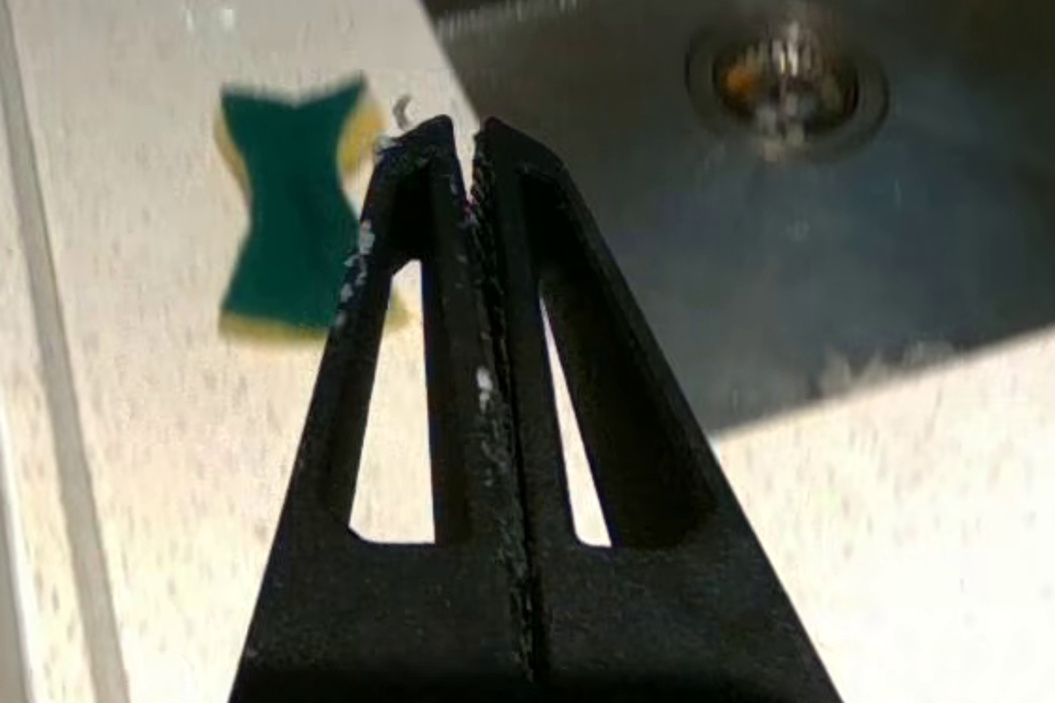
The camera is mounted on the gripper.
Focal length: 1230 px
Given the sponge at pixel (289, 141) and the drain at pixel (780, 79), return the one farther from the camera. It would be the drain.
